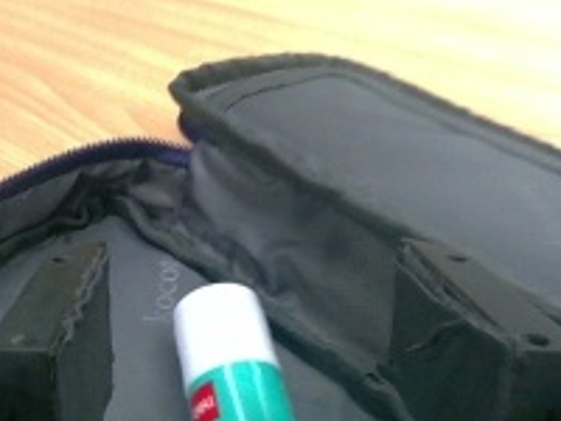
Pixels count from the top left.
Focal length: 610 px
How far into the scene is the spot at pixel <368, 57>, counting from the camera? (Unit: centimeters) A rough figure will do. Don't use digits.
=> Thirty centimetres.
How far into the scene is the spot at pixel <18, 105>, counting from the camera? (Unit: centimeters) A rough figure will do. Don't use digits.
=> Twenty-eight centimetres.
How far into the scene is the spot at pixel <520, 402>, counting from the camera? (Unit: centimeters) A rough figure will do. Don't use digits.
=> Seven centimetres.
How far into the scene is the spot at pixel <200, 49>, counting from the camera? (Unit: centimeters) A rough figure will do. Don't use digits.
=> Thirty-one centimetres.
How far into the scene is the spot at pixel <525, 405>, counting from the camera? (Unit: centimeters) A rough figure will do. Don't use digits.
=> Seven centimetres.
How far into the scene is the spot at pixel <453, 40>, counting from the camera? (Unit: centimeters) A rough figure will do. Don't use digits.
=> Thirty-one centimetres.
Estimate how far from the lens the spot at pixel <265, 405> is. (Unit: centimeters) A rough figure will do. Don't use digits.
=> Fourteen centimetres.
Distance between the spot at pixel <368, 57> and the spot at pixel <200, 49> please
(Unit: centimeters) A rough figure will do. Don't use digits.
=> Eight centimetres.
